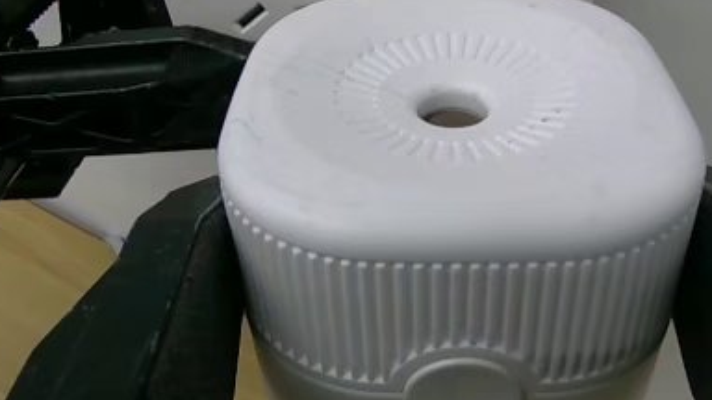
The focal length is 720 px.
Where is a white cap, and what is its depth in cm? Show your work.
Location: (458, 286)
Endpoints: (236, 235), (690, 224)
Apparent size = sqrt((690 - 236)**2 + (235 - 224)**2) = 454 px
True size ~ 4.9 cm
Distance from the camera = focal length * true size / apparent size = 720 * 4.9 / 454 = 7.8 cm
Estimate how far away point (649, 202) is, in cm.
7.3
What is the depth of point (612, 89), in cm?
8.8
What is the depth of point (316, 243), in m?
0.072
